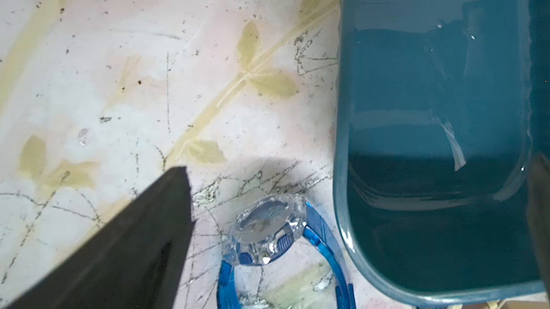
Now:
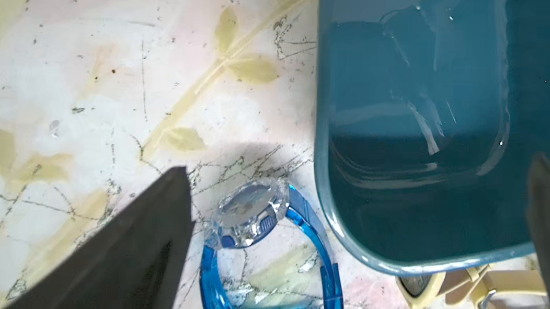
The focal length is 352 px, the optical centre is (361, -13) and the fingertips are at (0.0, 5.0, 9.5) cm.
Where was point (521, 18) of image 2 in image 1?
[546, 38]
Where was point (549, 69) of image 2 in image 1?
out of view
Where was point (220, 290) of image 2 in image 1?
[236, 304]
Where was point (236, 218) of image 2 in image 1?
[254, 235]
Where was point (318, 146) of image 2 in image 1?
[336, 162]
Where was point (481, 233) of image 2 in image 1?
[499, 264]
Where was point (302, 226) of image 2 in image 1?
[319, 245]
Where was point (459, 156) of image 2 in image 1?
[478, 180]
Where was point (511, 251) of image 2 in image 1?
[531, 286]
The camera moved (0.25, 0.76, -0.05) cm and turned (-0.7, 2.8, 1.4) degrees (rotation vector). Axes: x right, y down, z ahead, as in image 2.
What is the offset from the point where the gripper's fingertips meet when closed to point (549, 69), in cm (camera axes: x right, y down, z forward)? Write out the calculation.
Match in image 1: out of view, so can't triangulate
Depth by eye ≈ 23.1 cm
Right of the camera ≈ 12.3 cm
Down from the camera ≈ 5.0 cm
From the fingertips = (right, down, depth) − fingertips = (12.3, 5.0, 23.1) − (0.0, 5.0, 9.5) = (12.3, 0.0, 13.6) cm
Between the fingers? no
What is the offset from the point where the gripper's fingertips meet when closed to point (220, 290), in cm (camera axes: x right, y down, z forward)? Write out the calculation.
Match in image 1: (236, 304)
Lens distortion: small
Corrected for the turn = (236, 304) rotated by (0.7, -2.8, -1.4) degrees = (226, 305)
Disparity in y = 305 − 290 = 15 px
Pixels from centre = 305 − (-13) = 318 px
Depth = (focal length × move down − pixels from centre × move ahead) ÷ disparity = (352 × 0.76 − 318 × (-0.05)) ÷ 15 = (267.52 − (-15.9)) ÷ 15 = 283.42 ÷ 15 = 18.9 cm
Right of the camera ≈ -7.6 cm
Down from the camera ≈ 15.3 cm
From the fingertips = (right, down, depth) − fingertips = (-7.6, 15.3, 18.9) − (0.0, 5.0, 9.5) = (-7.6, 10.3, 9.4) cm
Between the fingers? no
